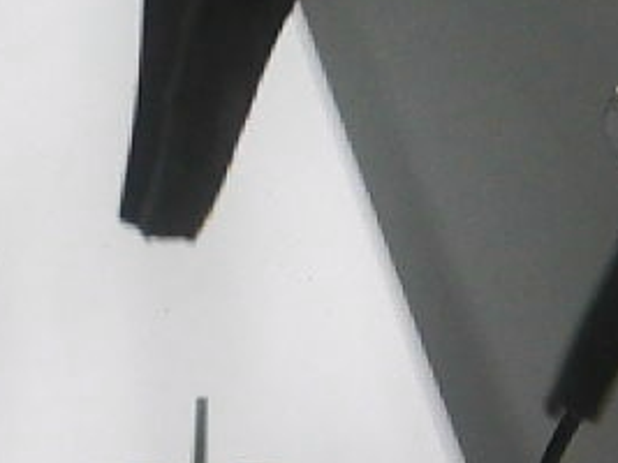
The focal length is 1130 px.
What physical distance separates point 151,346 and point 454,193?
1.092 m

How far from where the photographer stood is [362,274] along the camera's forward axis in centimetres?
42.3

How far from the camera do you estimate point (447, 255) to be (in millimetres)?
1386

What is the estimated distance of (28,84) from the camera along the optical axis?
1.554ft

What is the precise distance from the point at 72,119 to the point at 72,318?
103 millimetres

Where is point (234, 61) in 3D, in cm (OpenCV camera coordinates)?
(-1.0, -2.3, 15.8)

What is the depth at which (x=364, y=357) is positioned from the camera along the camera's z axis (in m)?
0.397

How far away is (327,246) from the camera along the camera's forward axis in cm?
43.0

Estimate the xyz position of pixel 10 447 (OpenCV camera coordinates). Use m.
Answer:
(-0.097, 0.070, 0.359)

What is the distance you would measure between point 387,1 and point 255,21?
1569 mm

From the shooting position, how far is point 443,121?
5.038ft

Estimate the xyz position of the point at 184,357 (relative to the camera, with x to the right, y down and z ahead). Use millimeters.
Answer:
(-43, 44, 390)

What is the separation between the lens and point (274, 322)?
404 millimetres

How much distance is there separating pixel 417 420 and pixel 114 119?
0.180 metres

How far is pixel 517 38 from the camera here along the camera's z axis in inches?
65.39

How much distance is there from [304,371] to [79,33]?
0.656 feet

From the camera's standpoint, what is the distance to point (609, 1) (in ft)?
5.676
